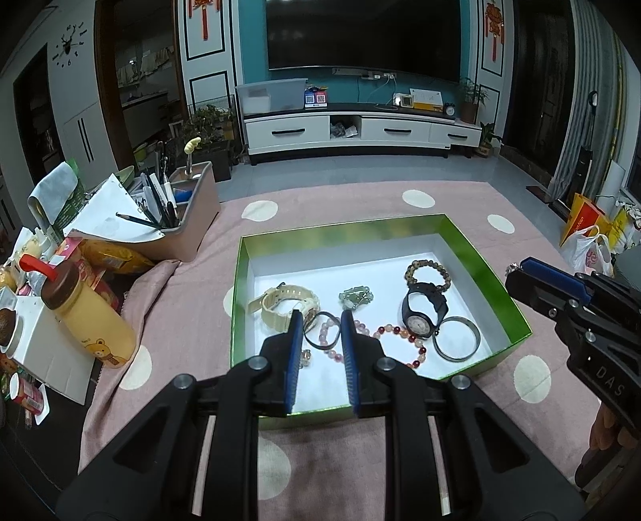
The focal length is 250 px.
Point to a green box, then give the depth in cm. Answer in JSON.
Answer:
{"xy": [487, 276], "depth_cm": 23.6}

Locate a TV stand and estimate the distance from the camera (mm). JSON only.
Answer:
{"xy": [361, 128], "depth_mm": 1649}

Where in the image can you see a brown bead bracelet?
[429, 272]

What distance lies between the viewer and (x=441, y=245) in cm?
32.8

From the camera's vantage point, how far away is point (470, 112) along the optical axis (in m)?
1.72

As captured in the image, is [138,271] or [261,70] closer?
[138,271]

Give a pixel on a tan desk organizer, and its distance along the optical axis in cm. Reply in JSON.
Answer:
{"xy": [182, 212], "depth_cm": 34.9}

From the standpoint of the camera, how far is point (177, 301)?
0.983 feet

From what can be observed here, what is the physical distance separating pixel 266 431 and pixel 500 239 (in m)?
0.49

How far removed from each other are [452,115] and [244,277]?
91.54 inches

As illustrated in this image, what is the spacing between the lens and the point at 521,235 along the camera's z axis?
0.39 meters

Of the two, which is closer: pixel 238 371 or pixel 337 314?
pixel 238 371

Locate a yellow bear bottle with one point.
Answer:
[90, 316]

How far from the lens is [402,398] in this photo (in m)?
0.06

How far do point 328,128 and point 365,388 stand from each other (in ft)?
5.93

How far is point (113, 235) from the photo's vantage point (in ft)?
0.78

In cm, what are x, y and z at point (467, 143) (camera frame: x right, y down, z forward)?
(134.6, -101.0, 178.9)

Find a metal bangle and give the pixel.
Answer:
(457, 338)

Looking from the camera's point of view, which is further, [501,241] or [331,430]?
[501,241]

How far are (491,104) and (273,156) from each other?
90.80 inches

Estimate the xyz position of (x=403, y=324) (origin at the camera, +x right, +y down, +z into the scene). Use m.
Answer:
(0.097, 0.082, 0.270)

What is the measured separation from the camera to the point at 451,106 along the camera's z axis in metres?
1.68

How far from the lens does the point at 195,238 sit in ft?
1.21
